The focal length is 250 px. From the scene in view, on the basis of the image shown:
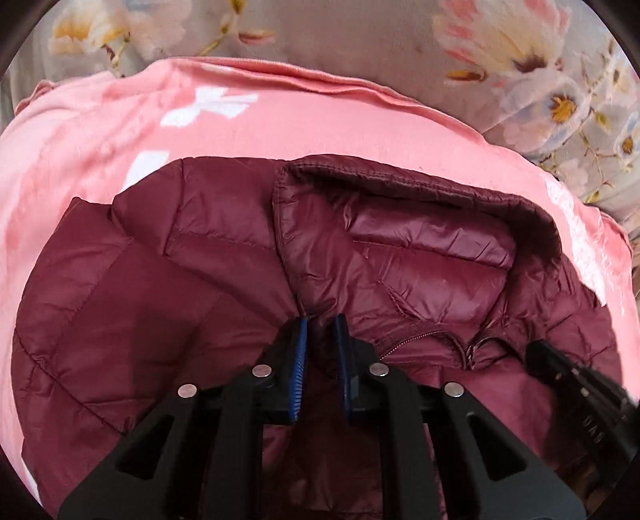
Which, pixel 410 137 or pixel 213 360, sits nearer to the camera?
pixel 213 360

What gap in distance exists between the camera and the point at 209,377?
0.090 meters

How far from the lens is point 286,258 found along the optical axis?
129 mm

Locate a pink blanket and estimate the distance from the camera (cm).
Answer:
(280, 124), 21.0 cm

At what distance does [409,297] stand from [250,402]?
0.358 ft

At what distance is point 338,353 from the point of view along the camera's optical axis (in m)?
0.089

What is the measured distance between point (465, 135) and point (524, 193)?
124 millimetres

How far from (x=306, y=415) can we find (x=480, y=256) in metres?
0.167

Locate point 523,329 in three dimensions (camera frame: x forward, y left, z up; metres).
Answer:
(0.128, -0.148, -0.050)

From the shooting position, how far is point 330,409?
9.1cm

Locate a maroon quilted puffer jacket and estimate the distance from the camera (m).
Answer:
(192, 280), 0.114 m

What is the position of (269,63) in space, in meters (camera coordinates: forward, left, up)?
(0.226, 0.062, 0.241)

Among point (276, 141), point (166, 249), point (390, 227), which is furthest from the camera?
point (276, 141)

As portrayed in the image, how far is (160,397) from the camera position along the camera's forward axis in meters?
0.078

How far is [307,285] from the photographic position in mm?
124

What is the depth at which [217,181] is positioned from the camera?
0.470 feet

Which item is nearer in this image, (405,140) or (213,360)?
(213,360)

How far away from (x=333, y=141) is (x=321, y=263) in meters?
0.137

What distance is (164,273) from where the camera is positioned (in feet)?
0.370
